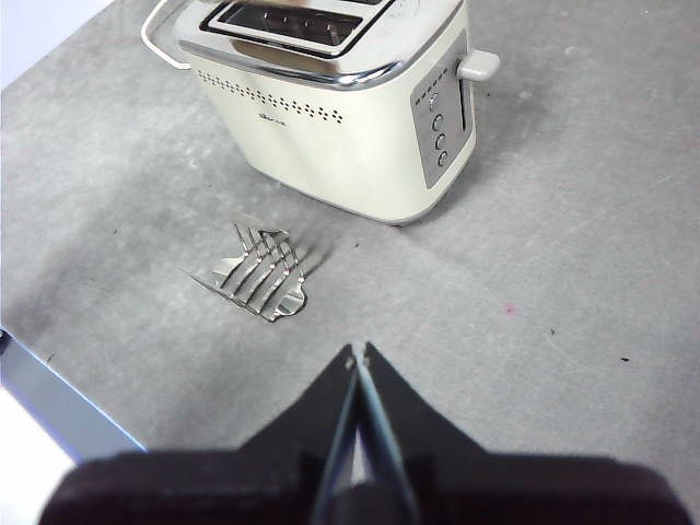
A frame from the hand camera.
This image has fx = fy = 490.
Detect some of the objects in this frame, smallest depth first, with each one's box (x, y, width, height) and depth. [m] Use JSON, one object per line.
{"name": "cream toaster", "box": [141, 0, 359, 224], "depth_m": 0.355}
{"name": "metal toast rack", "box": [189, 223, 117, 99], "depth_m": 0.489}

